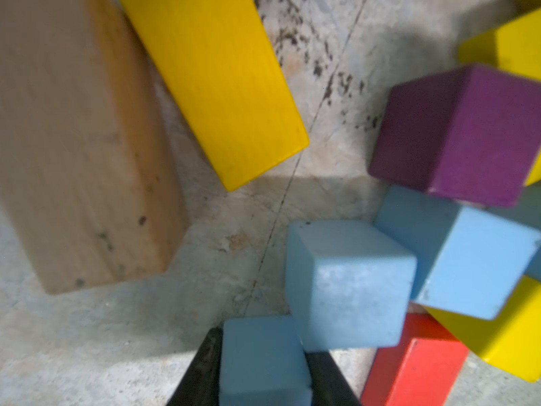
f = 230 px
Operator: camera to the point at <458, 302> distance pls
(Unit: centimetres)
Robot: 7
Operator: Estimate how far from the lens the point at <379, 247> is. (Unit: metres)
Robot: 0.07
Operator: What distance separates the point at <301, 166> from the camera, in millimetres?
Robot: 84
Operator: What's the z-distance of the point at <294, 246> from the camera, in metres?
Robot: 0.08
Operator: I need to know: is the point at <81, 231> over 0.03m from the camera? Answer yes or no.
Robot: yes
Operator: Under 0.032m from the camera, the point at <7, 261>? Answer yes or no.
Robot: no
